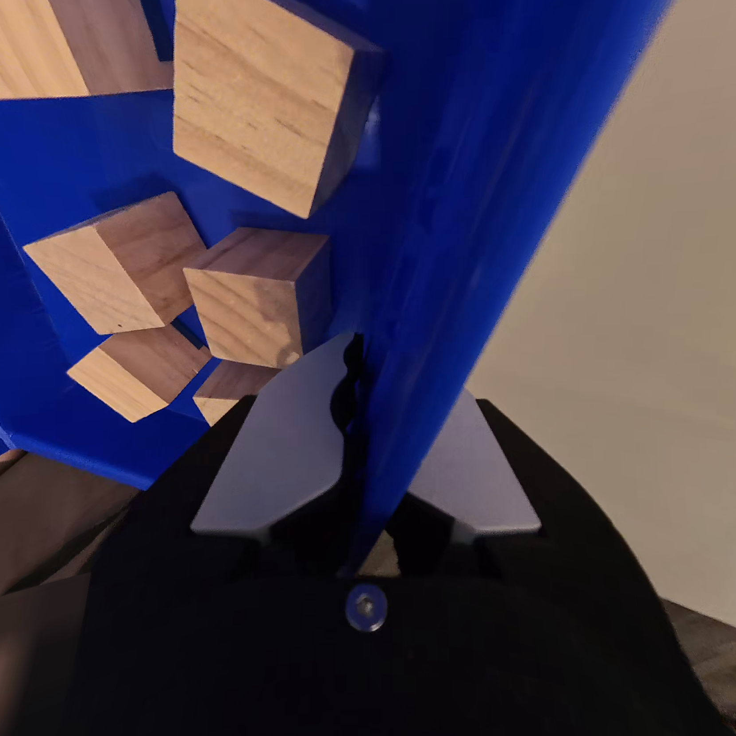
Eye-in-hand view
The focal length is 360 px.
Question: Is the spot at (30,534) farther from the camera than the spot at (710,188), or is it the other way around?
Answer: spot at (30,534)

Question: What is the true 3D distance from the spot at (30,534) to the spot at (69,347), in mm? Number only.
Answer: 353

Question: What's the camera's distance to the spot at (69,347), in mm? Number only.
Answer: 216

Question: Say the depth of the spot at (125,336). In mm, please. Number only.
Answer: 163

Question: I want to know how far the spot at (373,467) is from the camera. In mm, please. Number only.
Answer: 71

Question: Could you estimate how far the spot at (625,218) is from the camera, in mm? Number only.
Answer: 262

